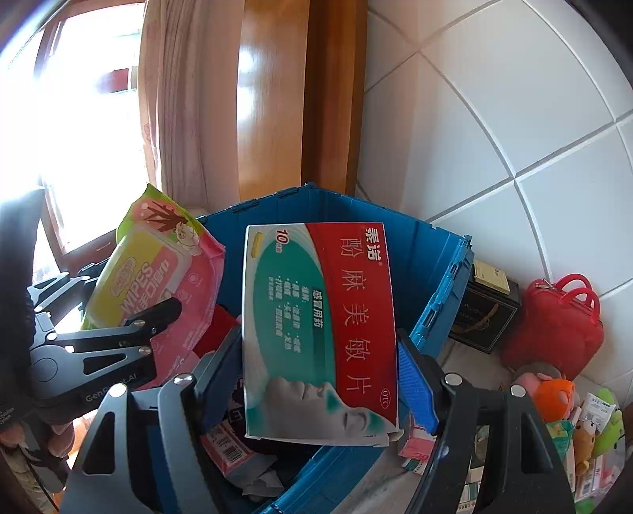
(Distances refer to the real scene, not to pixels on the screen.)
Now find how far the spot at (488, 338) is from the spot at (402, 80). 71.7 cm
Now find how far the spot at (200, 407) is from the spot at (301, 184). 65.4 cm
Now find how far the spot at (325, 88) is from the spot at (191, 145). 94.8 cm
Which one is closer to the lens, the spot at (200, 407) or the spot at (301, 184), in this image? the spot at (200, 407)
What's the range from the camera to the spot at (325, 88)? 51.8 cm
For this photo, is the spot at (402, 80) or the spot at (292, 267) closer to the camera? the spot at (292, 267)
What's the depth of the spot at (191, 145) in this frame? 110.5 cm
is the spot at (488, 338) closer than 20 cm to the camera
(yes/no) no
